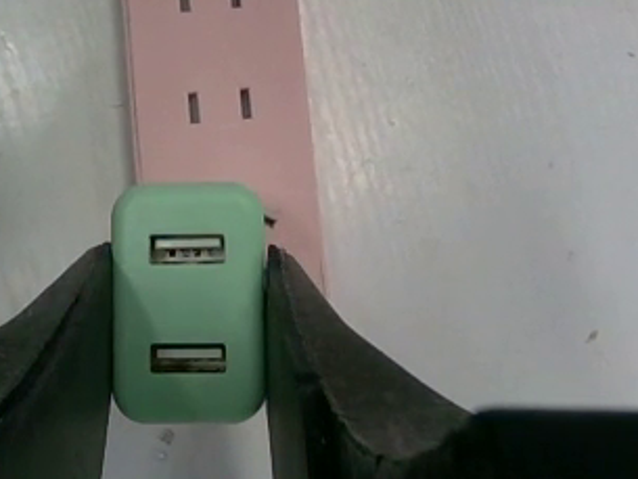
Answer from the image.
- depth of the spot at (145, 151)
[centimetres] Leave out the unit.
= 19.5
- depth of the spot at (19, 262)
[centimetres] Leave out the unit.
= 21.6
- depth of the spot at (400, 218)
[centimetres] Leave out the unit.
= 23.1
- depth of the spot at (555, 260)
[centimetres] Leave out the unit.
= 23.6
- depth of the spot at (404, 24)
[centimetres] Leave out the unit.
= 23.3
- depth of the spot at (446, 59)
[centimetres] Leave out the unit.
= 23.4
